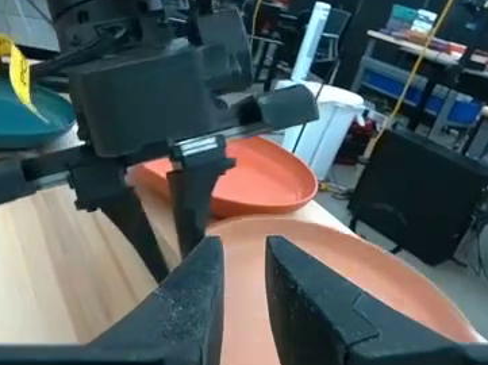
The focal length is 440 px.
the orange plate at (271, 183) range from camera: 46 centimeters.
the orange plate at (271, 183) L-R distance from jaws: Right by 6 centimeters.
